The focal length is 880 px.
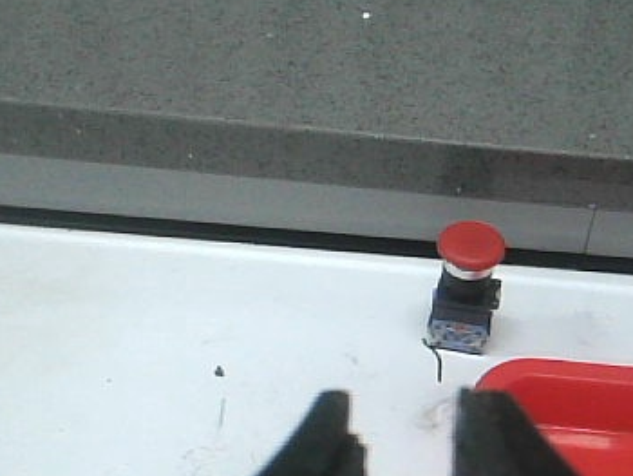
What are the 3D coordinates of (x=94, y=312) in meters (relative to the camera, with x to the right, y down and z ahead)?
(-0.133, 0.045, 0.559)

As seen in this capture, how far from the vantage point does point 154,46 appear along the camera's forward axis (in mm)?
613

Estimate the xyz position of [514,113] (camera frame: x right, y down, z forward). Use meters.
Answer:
(0.125, -0.079, 0.551)

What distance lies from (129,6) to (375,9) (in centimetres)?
17.5

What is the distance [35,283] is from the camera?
22.80 inches

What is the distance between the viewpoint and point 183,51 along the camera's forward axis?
607 millimetres

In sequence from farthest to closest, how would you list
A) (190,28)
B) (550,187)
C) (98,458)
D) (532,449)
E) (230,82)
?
1. (190,28)
2. (230,82)
3. (550,187)
4. (98,458)
5. (532,449)

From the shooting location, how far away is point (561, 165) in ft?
1.717

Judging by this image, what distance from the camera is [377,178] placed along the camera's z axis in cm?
55.2

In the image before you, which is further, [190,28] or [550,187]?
[190,28]

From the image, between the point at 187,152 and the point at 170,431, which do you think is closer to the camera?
the point at 170,431

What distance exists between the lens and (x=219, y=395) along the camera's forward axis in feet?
1.657

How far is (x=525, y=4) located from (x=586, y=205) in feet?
0.659

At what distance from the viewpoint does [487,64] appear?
1.961 ft

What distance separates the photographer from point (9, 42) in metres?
0.615

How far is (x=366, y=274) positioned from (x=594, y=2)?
0.287m

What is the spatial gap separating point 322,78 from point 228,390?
21.0cm
